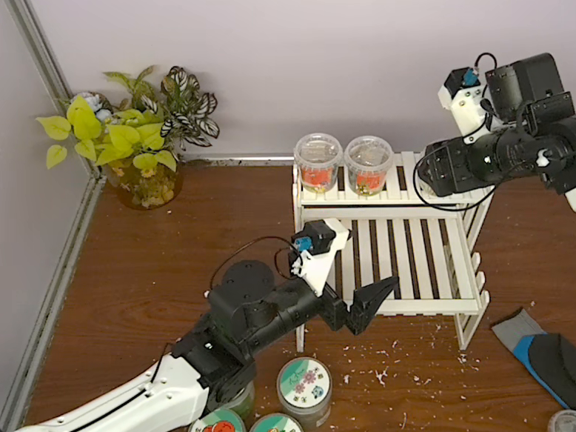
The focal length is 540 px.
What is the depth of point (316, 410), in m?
0.81
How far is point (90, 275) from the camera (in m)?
1.07
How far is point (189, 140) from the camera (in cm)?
102.0
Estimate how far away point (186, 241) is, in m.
1.11
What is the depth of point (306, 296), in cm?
65.0
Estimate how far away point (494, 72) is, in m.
0.55
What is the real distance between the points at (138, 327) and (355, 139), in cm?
53.4
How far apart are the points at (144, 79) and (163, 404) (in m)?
0.74
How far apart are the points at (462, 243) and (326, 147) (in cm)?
30.6
